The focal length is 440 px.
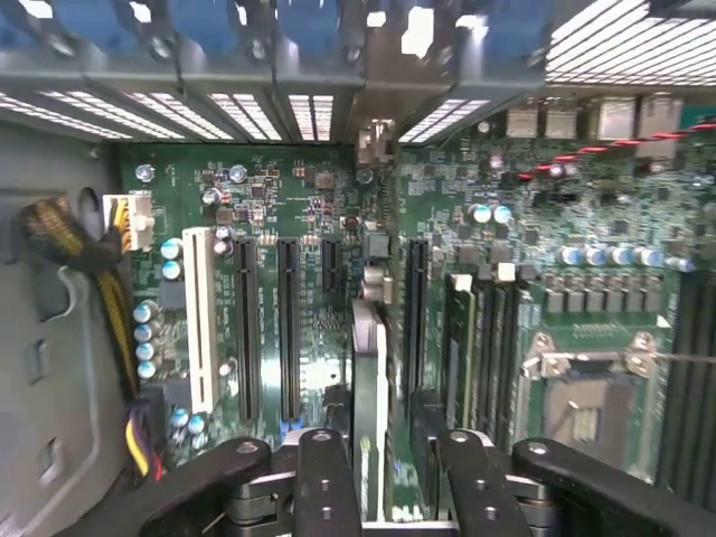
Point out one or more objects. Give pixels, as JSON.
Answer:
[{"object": "gpu", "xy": [369, 385]}]

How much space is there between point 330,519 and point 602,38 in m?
0.14

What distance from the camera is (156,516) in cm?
7.5

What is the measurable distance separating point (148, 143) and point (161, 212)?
0.03 meters

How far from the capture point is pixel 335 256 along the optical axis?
21.0 cm

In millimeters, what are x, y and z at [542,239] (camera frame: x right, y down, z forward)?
(92, -17, 218)

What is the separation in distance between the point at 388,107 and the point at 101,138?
13.0 centimetres

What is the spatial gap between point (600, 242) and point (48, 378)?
0.25m

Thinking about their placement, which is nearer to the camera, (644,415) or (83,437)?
(83,437)

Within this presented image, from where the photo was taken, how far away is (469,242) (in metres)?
0.22

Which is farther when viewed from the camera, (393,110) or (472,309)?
(472,309)

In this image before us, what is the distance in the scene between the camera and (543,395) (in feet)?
0.75

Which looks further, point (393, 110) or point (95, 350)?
point (95, 350)

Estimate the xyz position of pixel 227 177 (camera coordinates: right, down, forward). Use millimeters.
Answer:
(-60, -45, 203)

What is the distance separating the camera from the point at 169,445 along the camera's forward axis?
0.705 ft

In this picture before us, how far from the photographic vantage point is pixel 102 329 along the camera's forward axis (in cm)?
19.4

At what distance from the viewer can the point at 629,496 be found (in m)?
0.08

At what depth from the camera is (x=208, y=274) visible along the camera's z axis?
20.1 centimetres
